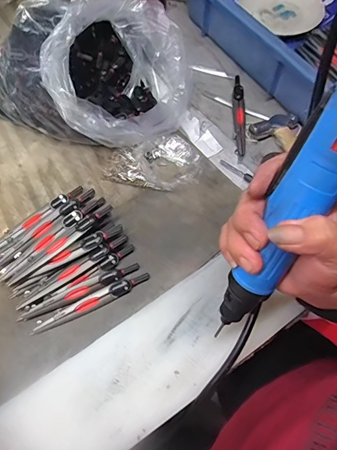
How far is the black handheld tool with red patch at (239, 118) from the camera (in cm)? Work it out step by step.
Opposite edges: (237, 75), (240, 160)
Real size ≈ 11.1 cm
Size in pixels = √((240 - 237)² + (160 - 75)²) = 85 px
Focal length ≈ 360 px
Distance = focal length · real size / size in pixels = 360 · 11.1 / 85 = 47.0 cm
